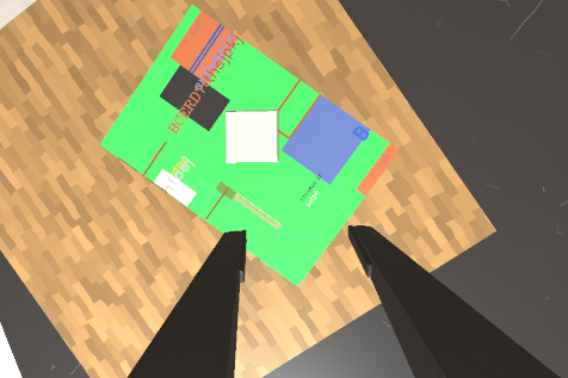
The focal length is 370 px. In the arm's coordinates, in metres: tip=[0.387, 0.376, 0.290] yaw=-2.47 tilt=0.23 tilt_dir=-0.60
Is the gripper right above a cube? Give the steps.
Cube: at (252, 136)
Spot straight below the gripper: (290, 168)
Offset right in the image ≈ -0.028 m
Offset up in the image ≈ 0.029 m
Image right, in the arm's axes = (cos(yaw), sin(yaw)) = (cos(-2.47), sin(-2.47)) = (-0.783, -0.622)
Image up, in the arm's axes = (-sin(yaw), cos(yaw)) = (0.622, -0.783)
Move = offset right × image right + offset up × image up = -0.028 × (-0.783, -0.622) + 0.029 × (0.622, -0.783) = (0.040, -0.005) m
Target = tip + move = (0.387, 0.376) + (0.040, -0.005) = (0.427, 0.371) m
Distance to move = √(0.040² + (-0.005)²) = 0.040 m
Lined up (within 0.02 m)? 0.040 ≥ 0.02, so no
